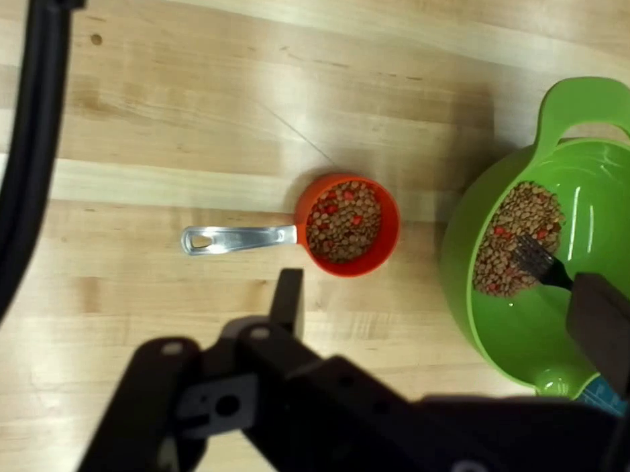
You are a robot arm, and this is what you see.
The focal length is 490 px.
Estimate the camera's range to the black fork @ (547, 267). 40.7 centimetres
Determine the additional camera distance of the green bowl @ (624, 204) over the point at (298, 308). 24.8 centimetres
depth from camera for the red measuring cup @ (383, 247) 36.6 centimetres
From where this photo was taken, how far away is the point at (8, 39)? 30.4 centimetres
Which is more close to camera, the point at (543, 407) or the point at (87, 296)? The point at (543, 407)
Need depth of the point at (353, 359) from the camera. 41.3 centimetres
Estimate how far the green bowl @ (624, 204) lies from the black fork @ (547, 267) in the physical scene. 7.8 centimetres
